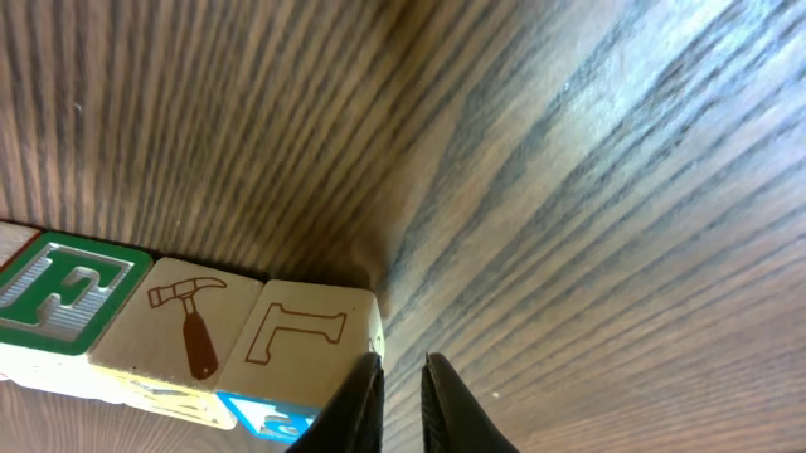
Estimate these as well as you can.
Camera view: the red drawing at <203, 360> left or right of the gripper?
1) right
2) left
2
